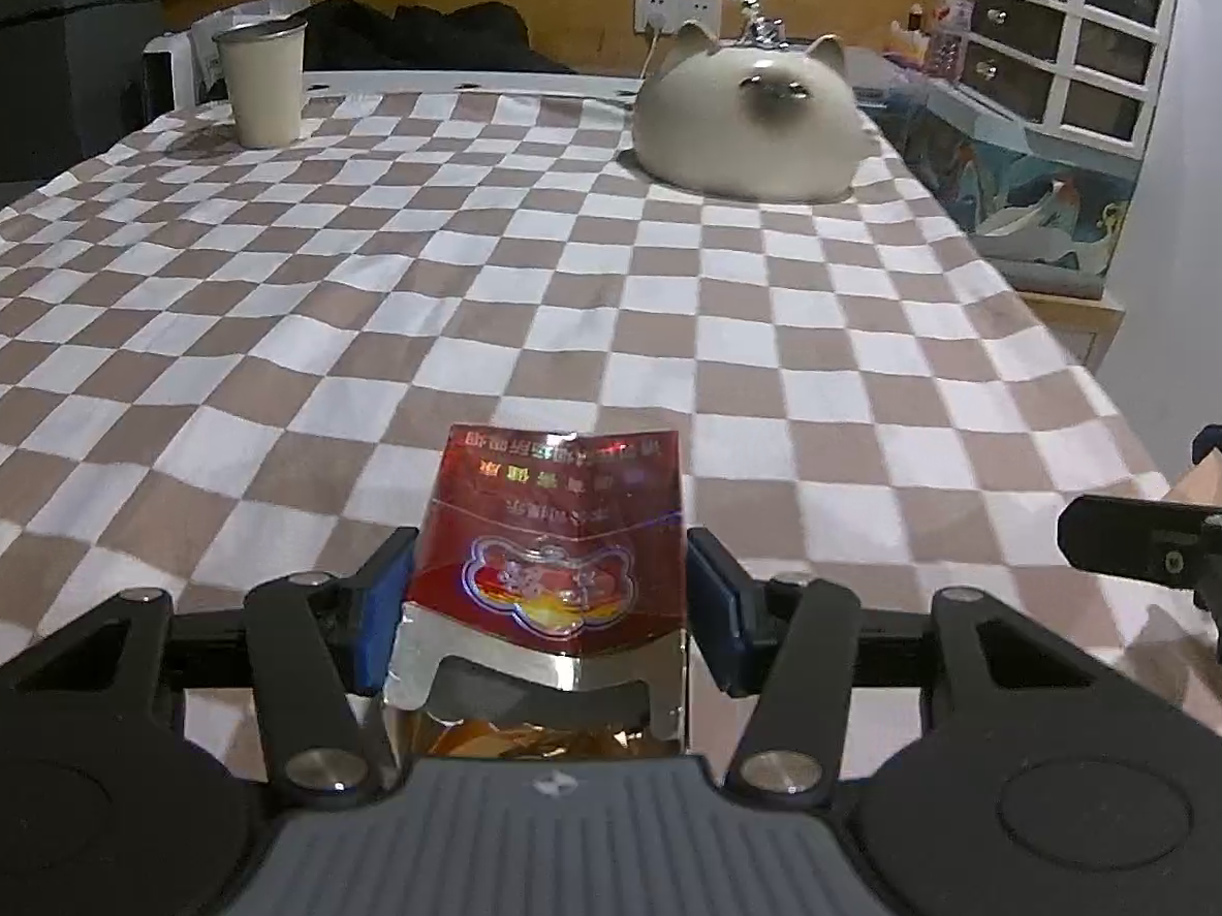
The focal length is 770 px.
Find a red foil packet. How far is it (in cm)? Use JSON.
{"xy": [552, 542], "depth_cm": 14.1}
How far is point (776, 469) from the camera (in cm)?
27.9
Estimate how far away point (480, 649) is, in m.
0.124
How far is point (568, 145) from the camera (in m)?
0.619
